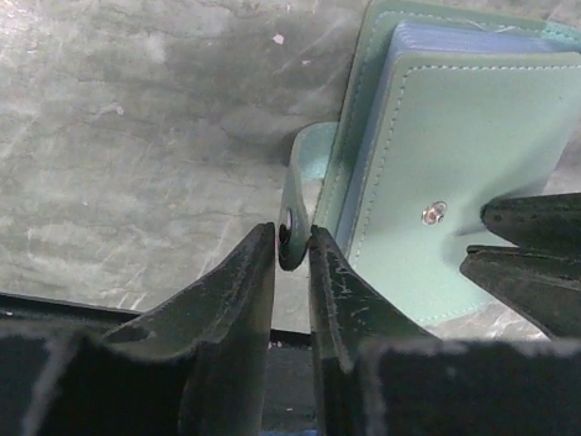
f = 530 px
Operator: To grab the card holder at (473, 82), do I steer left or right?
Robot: right
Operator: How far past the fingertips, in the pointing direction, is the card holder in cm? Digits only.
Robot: 2.4
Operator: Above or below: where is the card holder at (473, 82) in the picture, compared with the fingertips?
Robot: above
